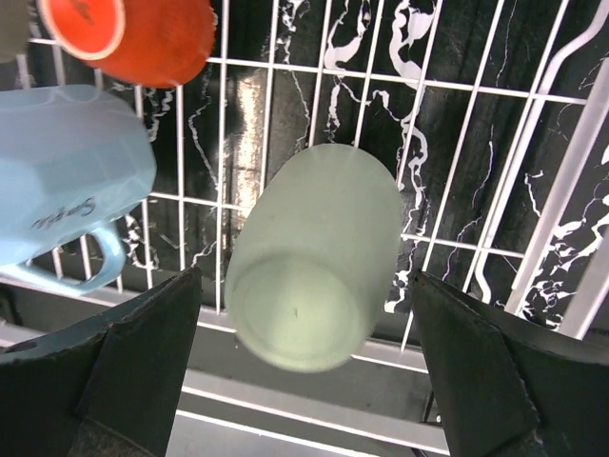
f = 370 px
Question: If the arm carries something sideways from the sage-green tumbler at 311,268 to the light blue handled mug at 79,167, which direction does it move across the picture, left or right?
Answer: left

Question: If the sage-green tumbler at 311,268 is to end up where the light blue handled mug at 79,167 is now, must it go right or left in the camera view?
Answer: left

